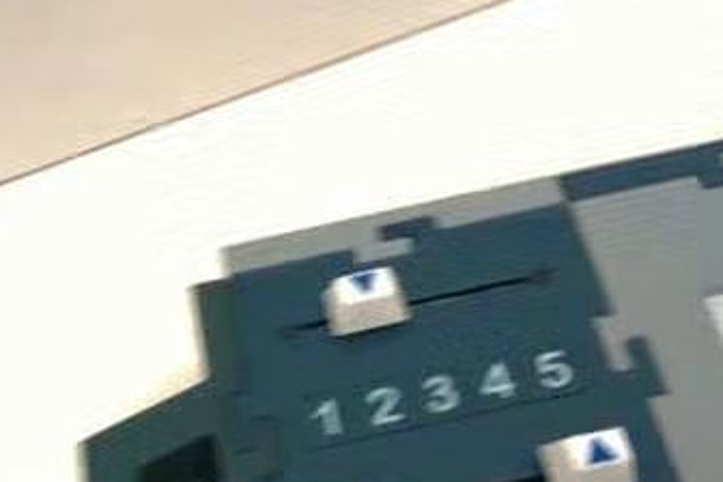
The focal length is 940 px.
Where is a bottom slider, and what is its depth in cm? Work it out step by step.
Pixel: (590, 461)
Endpoints: (545, 475), (633, 453)
Size in the image = √((633 - 545)² + (475 - 453)²) = 91 px
True size ≈ 2.0 cm
Depth = focal length · true size / size in the image = 940 · 2.0 / 91 = 20.7 cm
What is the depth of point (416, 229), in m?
0.266
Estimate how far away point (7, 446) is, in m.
0.350
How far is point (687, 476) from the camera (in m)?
0.226
